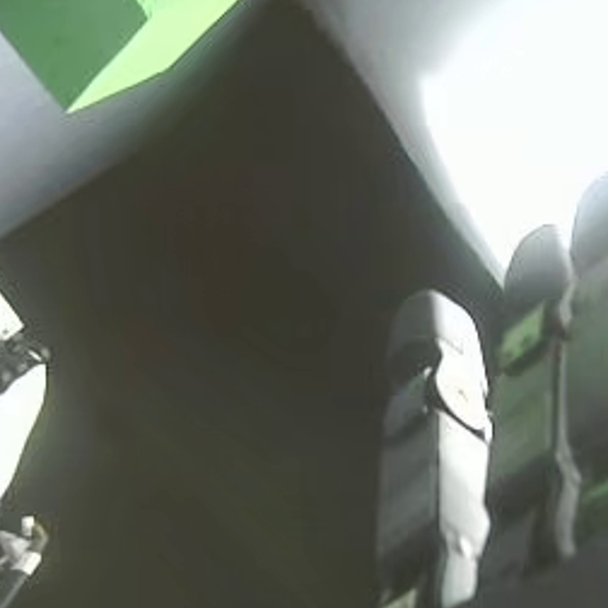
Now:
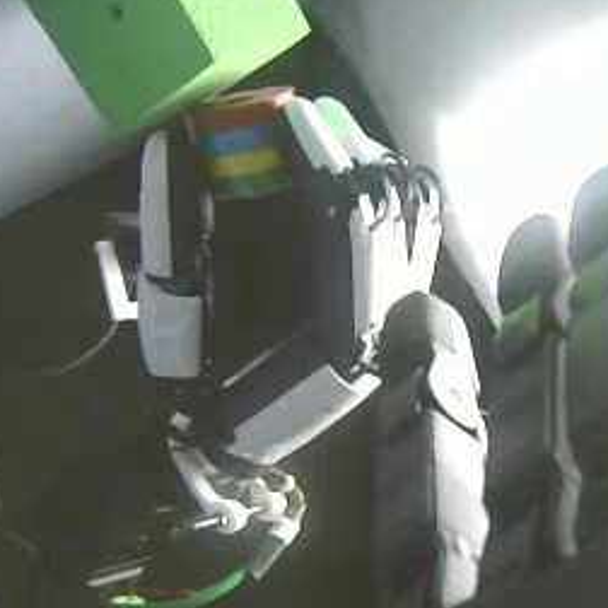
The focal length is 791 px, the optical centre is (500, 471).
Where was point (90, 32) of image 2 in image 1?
[27, 6]
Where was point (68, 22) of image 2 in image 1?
out of view
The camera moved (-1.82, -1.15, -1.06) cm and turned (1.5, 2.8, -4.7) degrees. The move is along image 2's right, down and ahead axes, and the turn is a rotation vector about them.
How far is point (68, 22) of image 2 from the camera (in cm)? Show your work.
Match in image 1: out of view, so can't triangulate
Estimated depth ~ 27.0 cm
